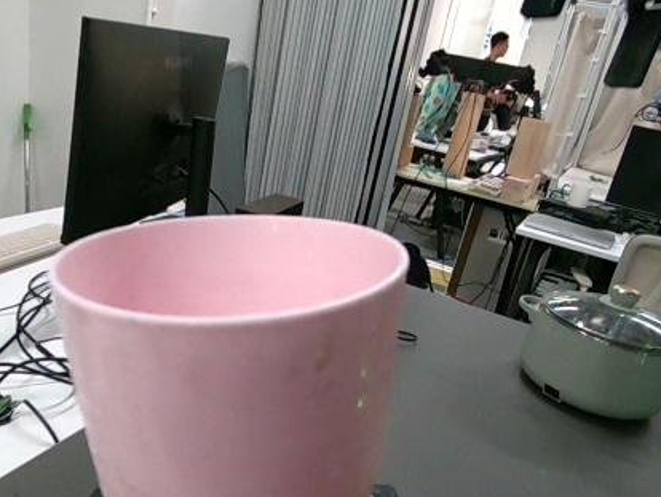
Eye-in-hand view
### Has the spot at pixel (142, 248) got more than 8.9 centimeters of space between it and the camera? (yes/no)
Yes

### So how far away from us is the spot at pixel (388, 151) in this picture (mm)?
Estimated at 1420 millimeters.

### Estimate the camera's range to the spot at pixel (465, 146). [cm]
Approximately 290.8 centimeters.

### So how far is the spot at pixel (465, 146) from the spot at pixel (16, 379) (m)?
Somewhere around 2.440 meters.

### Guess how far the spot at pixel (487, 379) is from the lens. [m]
It's 1.058 meters away.

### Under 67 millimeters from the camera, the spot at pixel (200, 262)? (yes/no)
No

